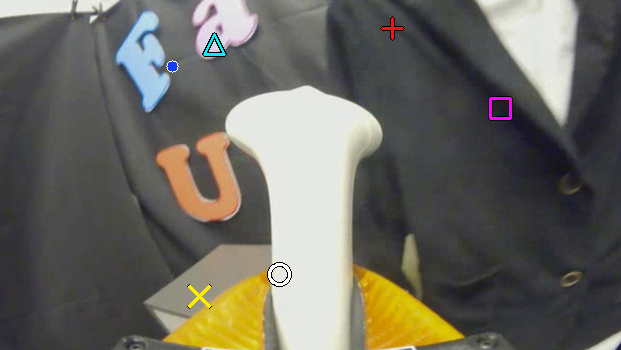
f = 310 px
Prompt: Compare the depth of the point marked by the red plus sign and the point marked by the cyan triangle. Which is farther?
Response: The point marked by the cyan triangle

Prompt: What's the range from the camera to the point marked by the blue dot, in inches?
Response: 31.5 inches

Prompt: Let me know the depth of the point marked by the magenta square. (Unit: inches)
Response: 9.1 inches

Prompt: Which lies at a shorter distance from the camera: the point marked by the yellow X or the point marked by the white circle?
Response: The point marked by the white circle

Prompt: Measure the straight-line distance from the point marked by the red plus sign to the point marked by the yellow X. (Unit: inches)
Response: 23.2 inches

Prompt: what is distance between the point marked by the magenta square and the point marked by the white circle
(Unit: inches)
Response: 9.5 inches

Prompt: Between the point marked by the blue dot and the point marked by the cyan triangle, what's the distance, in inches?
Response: 6.5 inches

